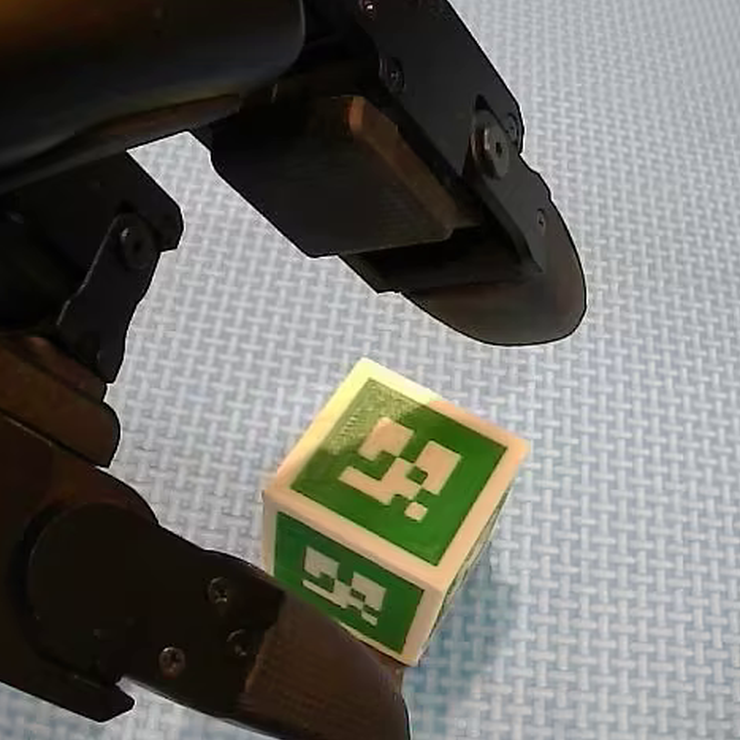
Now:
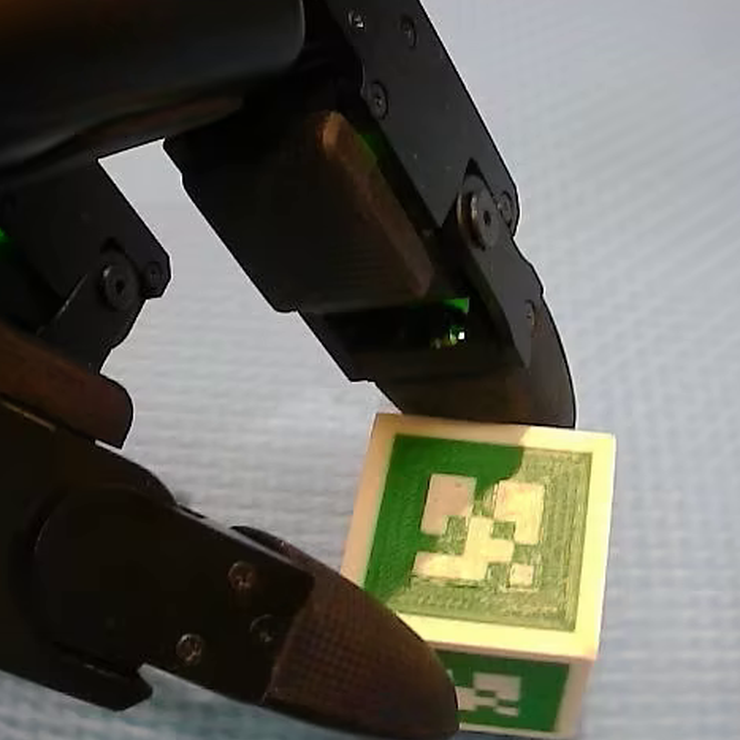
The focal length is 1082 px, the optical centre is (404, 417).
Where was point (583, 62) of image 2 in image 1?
[599, 120]
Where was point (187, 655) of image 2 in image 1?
on the gripper
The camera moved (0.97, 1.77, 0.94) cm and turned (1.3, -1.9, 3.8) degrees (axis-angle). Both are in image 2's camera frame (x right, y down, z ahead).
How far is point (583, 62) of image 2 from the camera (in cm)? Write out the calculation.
Same point in image 1: (599, 120)
Lens distortion: too large to triangulate
Estimated depth ≈ 28.3 cm
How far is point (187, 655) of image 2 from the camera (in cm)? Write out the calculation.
Same point in image 1: it moves with the camera, so can't triangulate
Estimated depth ≈ 9.4 cm
